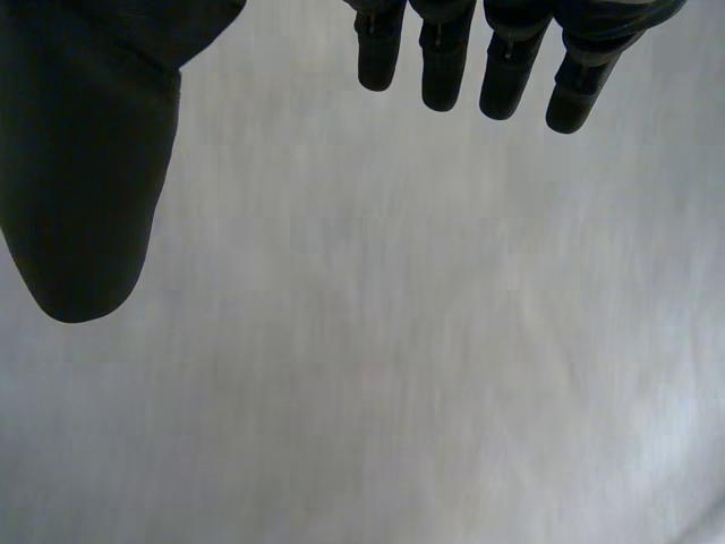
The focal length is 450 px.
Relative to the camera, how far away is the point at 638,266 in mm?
1000

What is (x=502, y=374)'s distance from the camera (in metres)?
0.935

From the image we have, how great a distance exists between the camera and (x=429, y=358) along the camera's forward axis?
84.2cm

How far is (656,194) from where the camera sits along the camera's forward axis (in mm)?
949

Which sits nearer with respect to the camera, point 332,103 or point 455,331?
point 332,103

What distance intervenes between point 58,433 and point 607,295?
1057 mm

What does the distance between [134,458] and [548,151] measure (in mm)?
857

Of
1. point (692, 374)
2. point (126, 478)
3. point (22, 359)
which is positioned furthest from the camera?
point (692, 374)

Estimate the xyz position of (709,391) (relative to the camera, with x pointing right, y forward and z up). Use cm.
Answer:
(105.9, 133.2, -37.1)

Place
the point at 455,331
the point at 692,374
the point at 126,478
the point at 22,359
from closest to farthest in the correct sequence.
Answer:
the point at 22,359 → the point at 126,478 → the point at 455,331 → the point at 692,374

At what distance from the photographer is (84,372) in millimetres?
607

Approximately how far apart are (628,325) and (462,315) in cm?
49.9

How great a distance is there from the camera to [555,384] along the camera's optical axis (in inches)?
40.06

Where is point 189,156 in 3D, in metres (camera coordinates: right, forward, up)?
(-0.218, 0.575, 0.144)

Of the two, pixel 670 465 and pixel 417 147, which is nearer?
pixel 417 147

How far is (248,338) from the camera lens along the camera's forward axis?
0.686 meters

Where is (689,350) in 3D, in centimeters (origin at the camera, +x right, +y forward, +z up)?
(90.9, 121.5, -22.6)

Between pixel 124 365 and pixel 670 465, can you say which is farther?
pixel 670 465

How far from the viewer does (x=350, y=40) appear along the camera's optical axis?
23.89 inches

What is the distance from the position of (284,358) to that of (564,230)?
1.934ft

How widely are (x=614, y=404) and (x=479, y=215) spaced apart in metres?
0.727

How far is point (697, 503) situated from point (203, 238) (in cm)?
187.2

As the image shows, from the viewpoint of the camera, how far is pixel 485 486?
1.037 metres
